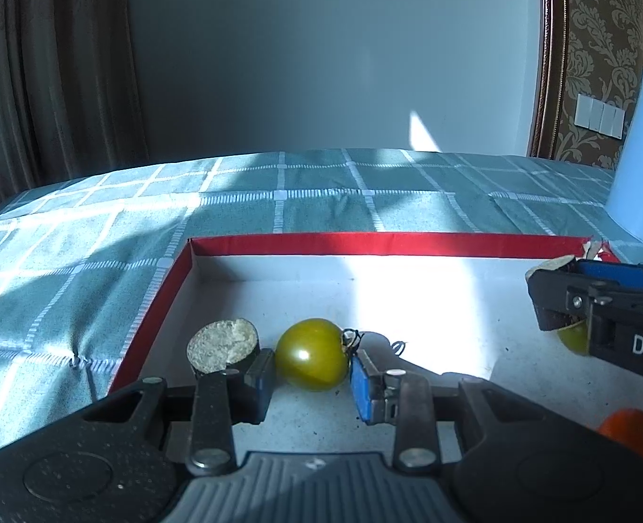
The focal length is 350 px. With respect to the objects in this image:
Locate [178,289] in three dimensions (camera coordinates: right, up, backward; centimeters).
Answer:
(-8.7, -1.7, -20.3)

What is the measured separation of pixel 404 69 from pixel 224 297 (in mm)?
870

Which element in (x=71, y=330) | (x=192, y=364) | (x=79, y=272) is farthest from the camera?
(x=79, y=272)

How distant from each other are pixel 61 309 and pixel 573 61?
108.7 centimetres

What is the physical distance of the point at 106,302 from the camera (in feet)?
0.724

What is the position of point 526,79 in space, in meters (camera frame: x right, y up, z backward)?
(0.555, 0.494, -0.745)

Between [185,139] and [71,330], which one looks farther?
[185,139]

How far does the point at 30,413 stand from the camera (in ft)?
0.450

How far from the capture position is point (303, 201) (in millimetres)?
344

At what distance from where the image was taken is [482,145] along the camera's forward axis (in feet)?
2.959

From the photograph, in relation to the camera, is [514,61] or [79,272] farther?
[514,61]

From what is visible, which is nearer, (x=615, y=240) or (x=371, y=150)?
(x=615, y=240)

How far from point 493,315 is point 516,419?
15.0 cm

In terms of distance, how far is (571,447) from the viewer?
0.052 metres

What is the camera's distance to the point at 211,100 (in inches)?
38.20

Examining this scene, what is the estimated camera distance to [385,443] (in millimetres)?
143

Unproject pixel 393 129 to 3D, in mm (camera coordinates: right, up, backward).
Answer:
(204, 374, -939)

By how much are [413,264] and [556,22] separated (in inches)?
34.06

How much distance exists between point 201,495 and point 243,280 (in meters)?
0.195

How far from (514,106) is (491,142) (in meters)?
0.131

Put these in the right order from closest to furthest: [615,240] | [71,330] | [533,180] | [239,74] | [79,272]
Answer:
[71,330] → [79,272] → [615,240] → [533,180] → [239,74]

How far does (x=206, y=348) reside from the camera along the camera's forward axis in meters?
0.151

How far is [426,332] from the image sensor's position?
0.652ft
